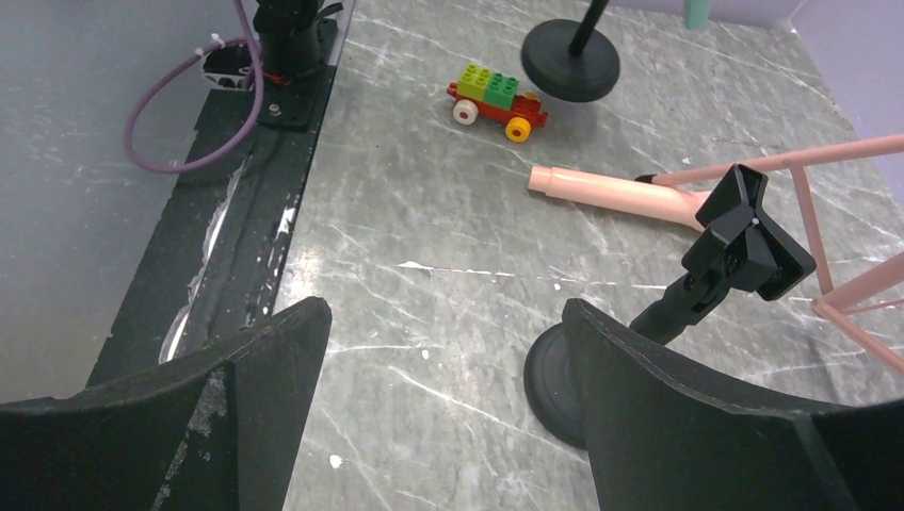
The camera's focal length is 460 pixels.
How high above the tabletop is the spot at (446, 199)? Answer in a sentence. It's 0 centimetres up.
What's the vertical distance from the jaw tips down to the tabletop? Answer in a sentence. I'd estimate 24 centimetres.
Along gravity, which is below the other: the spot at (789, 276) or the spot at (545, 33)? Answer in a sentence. It's the spot at (545, 33).
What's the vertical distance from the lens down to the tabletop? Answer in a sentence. It's 38 centimetres up.
